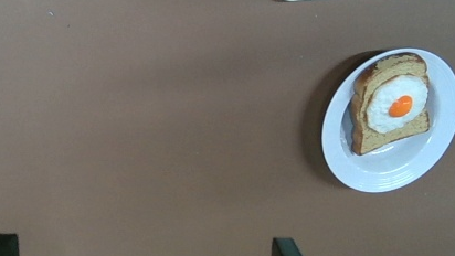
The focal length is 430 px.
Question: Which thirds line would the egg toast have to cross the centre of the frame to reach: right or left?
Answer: Left.

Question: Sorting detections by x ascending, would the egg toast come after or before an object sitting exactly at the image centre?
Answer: After.

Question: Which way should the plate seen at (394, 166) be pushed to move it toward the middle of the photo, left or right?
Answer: Left.

